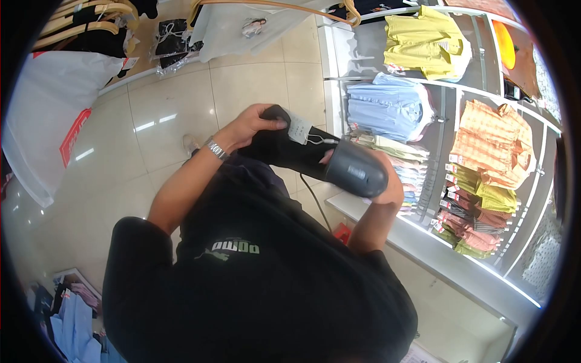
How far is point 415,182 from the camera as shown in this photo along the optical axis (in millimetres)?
1089

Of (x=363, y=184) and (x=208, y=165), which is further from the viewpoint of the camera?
(x=208, y=165)

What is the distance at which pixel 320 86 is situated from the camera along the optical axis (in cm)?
140.5

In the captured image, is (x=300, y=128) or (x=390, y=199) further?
(x=300, y=128)

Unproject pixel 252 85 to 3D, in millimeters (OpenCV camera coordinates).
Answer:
(-220, -656, 1149)

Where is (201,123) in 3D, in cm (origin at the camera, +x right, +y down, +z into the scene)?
(-53.0, -36.0, 106.1)

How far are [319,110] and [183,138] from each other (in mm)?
1095

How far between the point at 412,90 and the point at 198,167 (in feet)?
3.99

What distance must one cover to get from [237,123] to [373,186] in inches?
10.53

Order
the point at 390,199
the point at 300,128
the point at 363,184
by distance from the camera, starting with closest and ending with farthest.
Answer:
1. the point at 363,184
2. the point at 390,199
3. the point at 300,128

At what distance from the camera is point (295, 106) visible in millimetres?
1362

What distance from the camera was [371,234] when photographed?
36.7 cm

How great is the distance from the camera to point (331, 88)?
4.468 feet

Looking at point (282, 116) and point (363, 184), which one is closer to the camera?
point (363, 184)

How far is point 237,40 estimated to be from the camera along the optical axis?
0.48 metres

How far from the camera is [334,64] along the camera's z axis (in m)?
1.27

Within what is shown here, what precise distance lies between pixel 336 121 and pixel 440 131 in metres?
0.88

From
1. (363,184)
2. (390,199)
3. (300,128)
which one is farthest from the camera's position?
(300,128)

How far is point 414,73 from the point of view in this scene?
0.90m

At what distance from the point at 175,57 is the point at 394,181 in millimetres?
1153

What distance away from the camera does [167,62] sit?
2.415ft

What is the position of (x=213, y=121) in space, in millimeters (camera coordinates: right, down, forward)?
(-462, -383, 1099)

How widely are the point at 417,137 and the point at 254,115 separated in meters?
1.17
